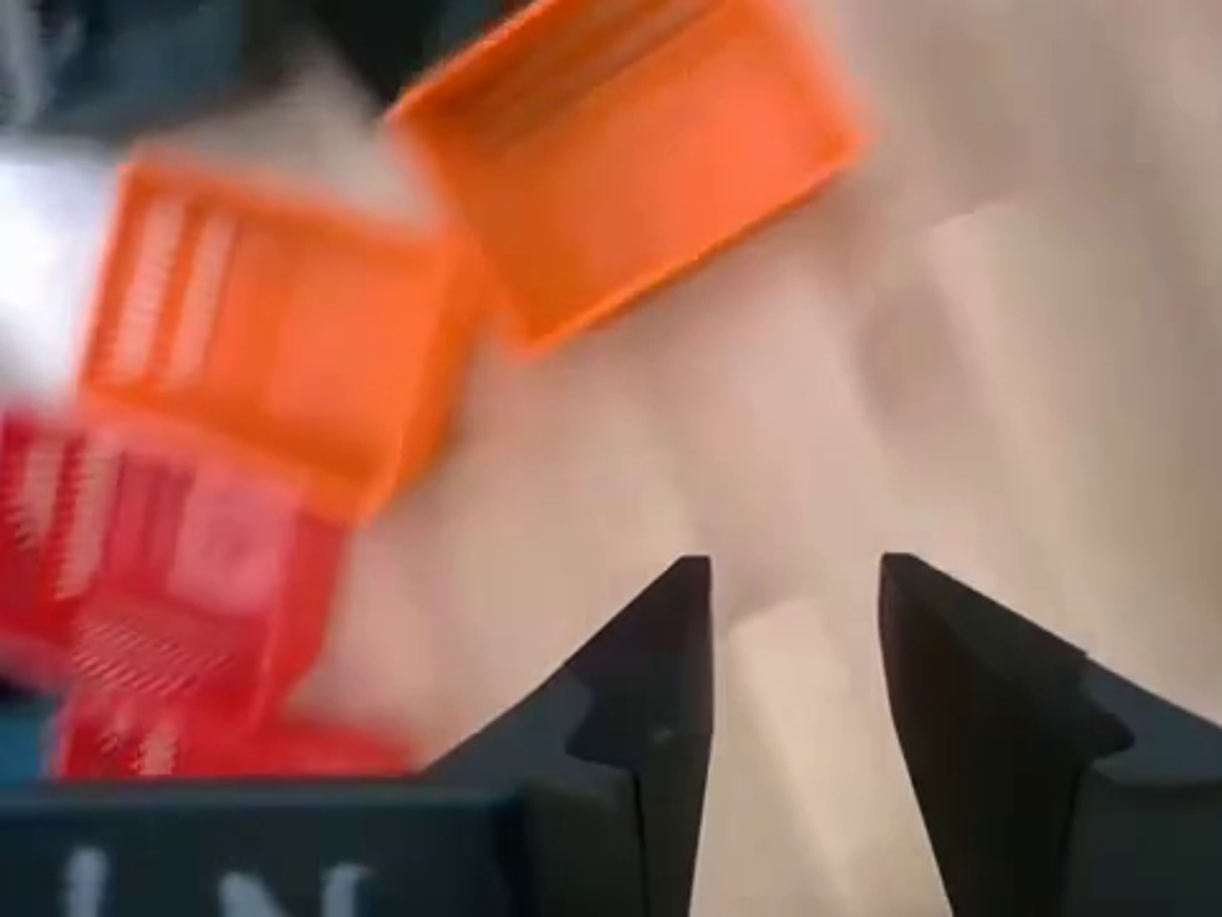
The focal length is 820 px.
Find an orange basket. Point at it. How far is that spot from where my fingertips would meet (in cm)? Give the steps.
Where the fingertips would meet: pixel (802, 602), depth ≈ 10.9 cm
Orange basket: pixel (283, 322), depth ≈ 39.1 cm
Ahead = object depth − fingertip depth = 39.1 − 10.9 = 28.2 cm
Right of the fingertips ≈ -22.1 cm
Down from the fingertips ≈ -8.6 cm
Total distance = √(ahead² + right² + down²) = √(28.2² + (-22.1)² + (-8.6)²) = 36.8 cm
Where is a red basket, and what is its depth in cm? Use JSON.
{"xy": [154, 561], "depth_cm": 41.4}
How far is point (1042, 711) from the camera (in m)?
0.066
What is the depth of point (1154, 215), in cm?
32.4
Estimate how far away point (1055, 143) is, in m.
0.329
